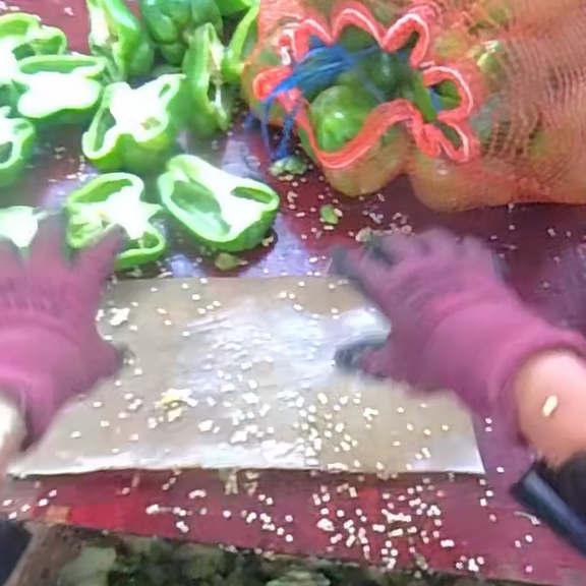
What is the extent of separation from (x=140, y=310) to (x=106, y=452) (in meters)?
0.127

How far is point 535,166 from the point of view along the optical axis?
50.0 centimetres

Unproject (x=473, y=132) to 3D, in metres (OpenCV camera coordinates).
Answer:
(0.142, -0.126, 0.490)

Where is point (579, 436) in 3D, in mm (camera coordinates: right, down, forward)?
(135, 68, 294)

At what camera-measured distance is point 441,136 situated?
51.0cm

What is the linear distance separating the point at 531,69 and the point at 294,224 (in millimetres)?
248

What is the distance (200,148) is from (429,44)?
0.267 metres

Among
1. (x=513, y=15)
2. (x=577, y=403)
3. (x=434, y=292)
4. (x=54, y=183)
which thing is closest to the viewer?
(x=577, y=403)

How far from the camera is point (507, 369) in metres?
0.315

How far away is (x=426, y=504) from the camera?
0.465 m

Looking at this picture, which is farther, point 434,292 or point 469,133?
point 469,133

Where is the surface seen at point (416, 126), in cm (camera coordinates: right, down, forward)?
(10.3, -13.9, 52.1)

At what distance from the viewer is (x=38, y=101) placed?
0.626 metres

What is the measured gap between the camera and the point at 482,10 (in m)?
0.466

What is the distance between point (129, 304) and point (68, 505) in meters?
0.171

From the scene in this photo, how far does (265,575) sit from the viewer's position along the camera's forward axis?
0.578 meters

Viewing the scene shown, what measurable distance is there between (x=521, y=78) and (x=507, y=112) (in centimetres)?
2.6

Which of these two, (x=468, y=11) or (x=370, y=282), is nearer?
(x=370, y=282)

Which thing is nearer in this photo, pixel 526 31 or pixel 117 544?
pixel 526 31

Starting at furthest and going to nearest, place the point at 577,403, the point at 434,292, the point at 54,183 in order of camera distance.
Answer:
the point at 54,183 → the point at 434,292 → the point at 577,403

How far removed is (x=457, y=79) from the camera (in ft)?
1.575

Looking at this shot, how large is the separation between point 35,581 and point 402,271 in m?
0.396

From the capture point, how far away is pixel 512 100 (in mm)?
479
